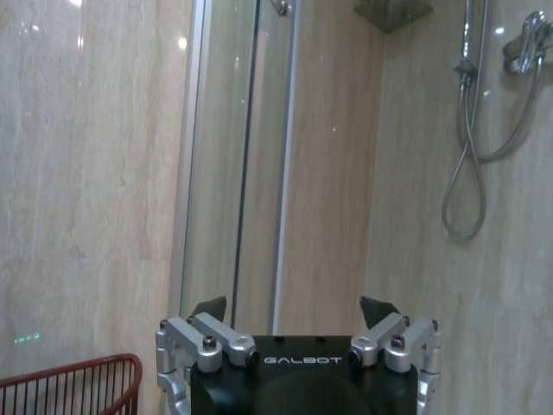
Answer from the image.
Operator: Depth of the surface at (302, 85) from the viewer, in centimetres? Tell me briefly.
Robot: Looking through the camera, the surface at (302, 85) is about 103.4 centimetres away.
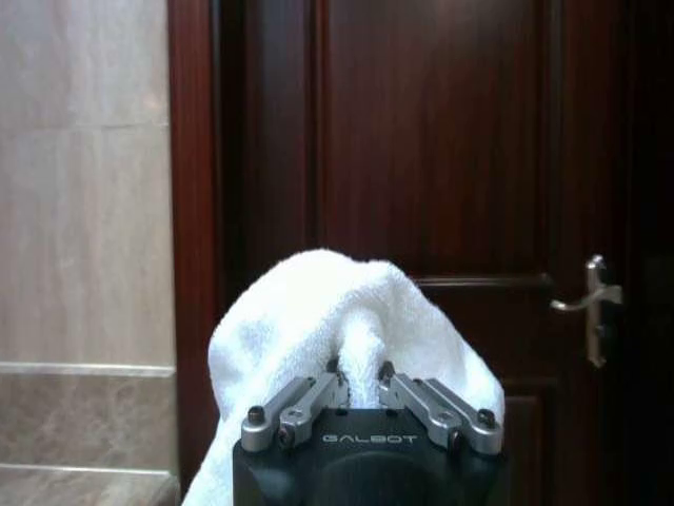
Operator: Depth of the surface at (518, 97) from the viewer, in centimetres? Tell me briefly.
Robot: Looking through the camera, the surface at (518, 97) is about 60.9 centimetres away.
